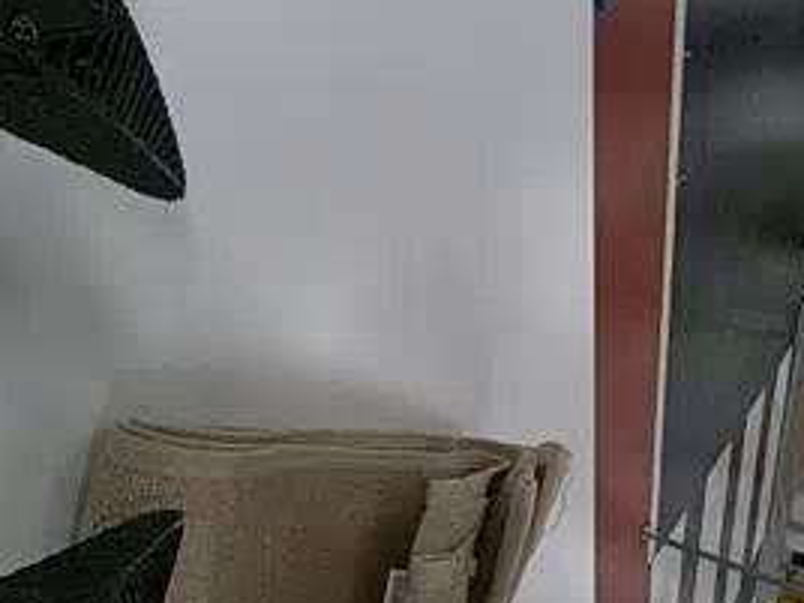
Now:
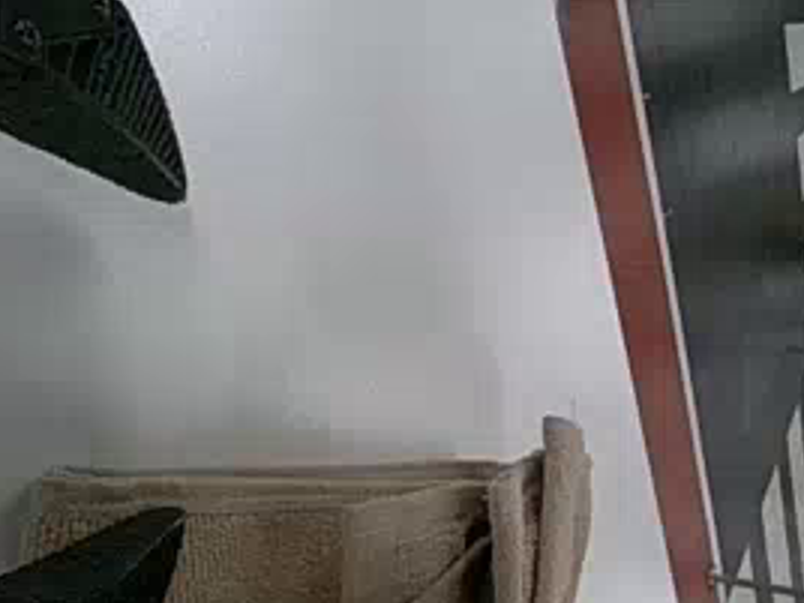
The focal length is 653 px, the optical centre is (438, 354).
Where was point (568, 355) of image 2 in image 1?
[538, 329]
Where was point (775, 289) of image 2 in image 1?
[770, 272]
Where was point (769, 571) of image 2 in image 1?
[700, 537]
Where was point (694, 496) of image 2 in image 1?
[646, 456]
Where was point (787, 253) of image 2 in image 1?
[791, 238]
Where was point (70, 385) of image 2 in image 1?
[99, 313]
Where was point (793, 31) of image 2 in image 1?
out of view
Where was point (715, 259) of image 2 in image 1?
[718, 233]
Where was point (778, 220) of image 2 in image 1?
[789, 204]
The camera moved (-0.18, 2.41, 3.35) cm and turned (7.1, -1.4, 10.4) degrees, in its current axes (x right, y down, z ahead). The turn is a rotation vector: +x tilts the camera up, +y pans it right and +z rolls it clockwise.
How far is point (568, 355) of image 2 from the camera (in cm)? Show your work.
In image 1: (538, 329)
Lens distortion: small
With the camera's turn undone = (538, 329) rotated by (-7.1, 1.4, -10.4) degrees = (556, 390)
Parallax in y = 390 − 355 = 35 px
Pixels from centre = 390 − 354 = 36 px
Depth = (focal length × move down − pixels from centre × move ahead) ÷ parallax = (653 × 2.41 − 36 × 3.35) ÷ 35 = (1573.73 − 120.6) ÷ 35 = 1453.13 ÷ 35 = 41.5 cm
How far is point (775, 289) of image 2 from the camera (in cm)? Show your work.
In image 1: (770, 272)
Lens distortion: small
With the camera's turn undone = (770, 272) rotated by (-7.1, 1.4, -10.4) degrees = (773, 293)
Parallax in y = 293 − 289 = 4 px, too small to triangulate
Depth by eye ≈ 455.9 cm
